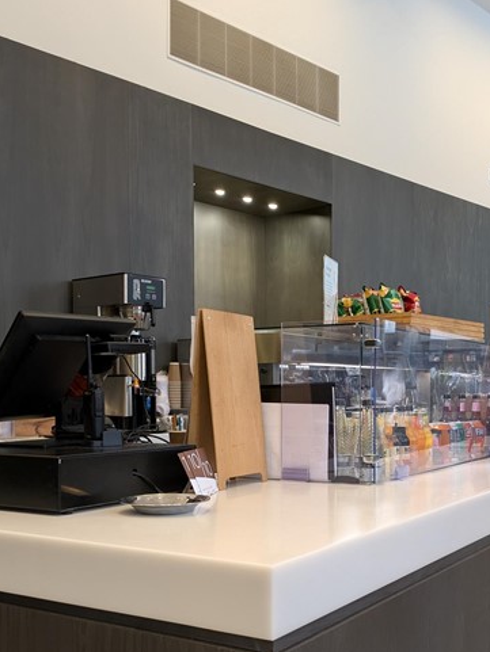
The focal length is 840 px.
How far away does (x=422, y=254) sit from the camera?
21.9ft

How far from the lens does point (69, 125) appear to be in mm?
4174

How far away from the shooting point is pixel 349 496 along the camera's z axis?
5.25 ft

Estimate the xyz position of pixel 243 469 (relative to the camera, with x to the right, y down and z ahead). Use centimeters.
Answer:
(0, 32, 184)

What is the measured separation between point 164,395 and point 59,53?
171cm

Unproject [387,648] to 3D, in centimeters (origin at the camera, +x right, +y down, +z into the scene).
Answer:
(21, 49, 122)

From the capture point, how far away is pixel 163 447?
155 centimetres

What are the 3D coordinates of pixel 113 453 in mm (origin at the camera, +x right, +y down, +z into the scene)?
(-227, 221, 1452)

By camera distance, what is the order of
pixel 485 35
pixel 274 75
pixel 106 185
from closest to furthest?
1. pixel 106 185
2. pixel 274 75
3. pixel 485 35

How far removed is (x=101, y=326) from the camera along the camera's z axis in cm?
161

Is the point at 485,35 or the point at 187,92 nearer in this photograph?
the point at 187,92

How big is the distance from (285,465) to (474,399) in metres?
0.81

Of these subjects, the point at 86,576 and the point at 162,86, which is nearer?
the point at 86,576

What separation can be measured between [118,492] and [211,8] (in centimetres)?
410

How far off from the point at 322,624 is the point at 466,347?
1.57 m

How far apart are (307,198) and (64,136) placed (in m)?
1.90

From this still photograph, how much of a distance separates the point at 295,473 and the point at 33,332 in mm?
718

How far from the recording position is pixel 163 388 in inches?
172

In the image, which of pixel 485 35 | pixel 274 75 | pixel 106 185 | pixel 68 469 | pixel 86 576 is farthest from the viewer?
pixel 485 35

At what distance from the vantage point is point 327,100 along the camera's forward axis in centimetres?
583

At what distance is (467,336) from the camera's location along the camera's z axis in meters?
2.70

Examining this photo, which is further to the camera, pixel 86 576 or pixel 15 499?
pixel 15 499

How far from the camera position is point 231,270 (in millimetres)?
5716
